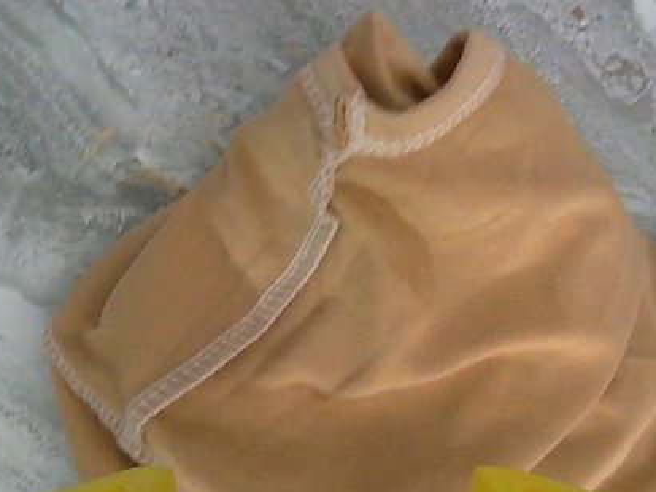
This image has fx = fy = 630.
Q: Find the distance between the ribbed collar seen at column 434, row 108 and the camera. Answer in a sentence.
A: The z-distance from the camera to the ribbed collar seen at column 434, row 108 is 13.0 cm.
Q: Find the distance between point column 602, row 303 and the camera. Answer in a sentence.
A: The z-distance from the camera to point column 602, row 303 is 16.1 cm.
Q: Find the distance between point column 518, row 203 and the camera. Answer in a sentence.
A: The z-distance from the camera to point column 518, row 203 is 14.6 cm.
